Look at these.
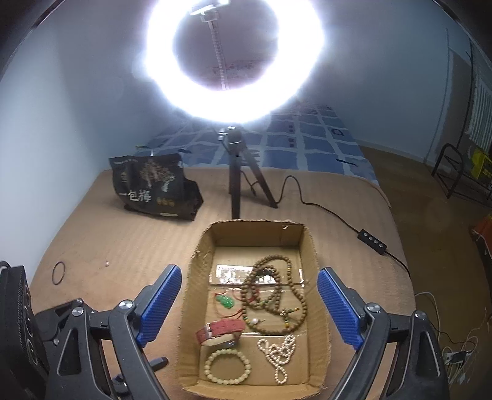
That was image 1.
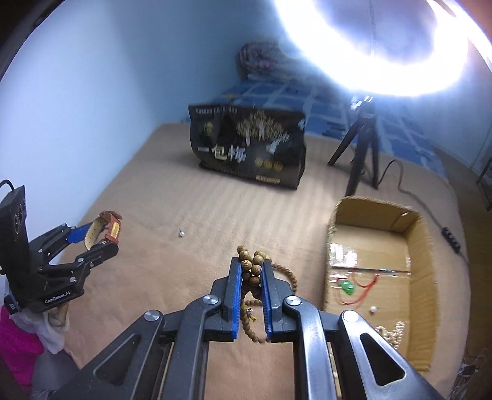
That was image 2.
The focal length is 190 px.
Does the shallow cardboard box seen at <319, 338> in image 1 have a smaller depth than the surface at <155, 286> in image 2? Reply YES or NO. YES.
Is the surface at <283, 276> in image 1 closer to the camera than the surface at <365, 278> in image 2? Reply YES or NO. NO.
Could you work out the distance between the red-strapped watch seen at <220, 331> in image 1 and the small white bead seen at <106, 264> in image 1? 31.4 cm.
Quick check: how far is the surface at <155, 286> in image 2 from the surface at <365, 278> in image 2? 32.8 cm.
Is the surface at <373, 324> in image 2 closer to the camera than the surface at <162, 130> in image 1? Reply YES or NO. YES.
